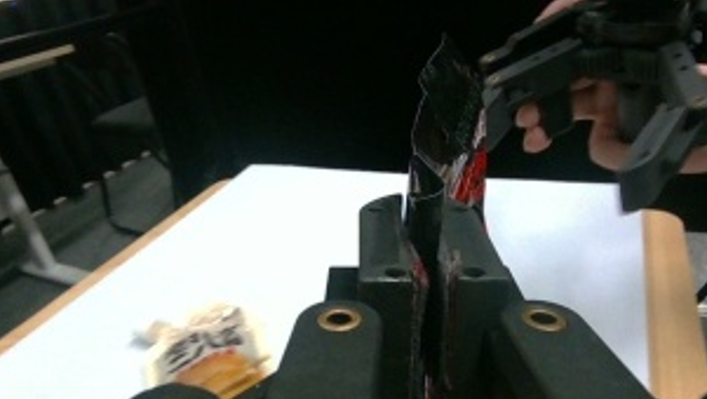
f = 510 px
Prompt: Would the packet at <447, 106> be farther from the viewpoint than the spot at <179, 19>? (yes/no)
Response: no

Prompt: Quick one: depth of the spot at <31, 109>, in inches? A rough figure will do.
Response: 84 in

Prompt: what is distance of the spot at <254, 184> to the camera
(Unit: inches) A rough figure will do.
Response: 27 in

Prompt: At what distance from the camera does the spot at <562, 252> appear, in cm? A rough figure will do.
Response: 46 cm

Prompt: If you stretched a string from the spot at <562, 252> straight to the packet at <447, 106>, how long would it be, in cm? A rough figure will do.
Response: 40 cm

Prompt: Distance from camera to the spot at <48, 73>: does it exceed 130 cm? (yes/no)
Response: yes

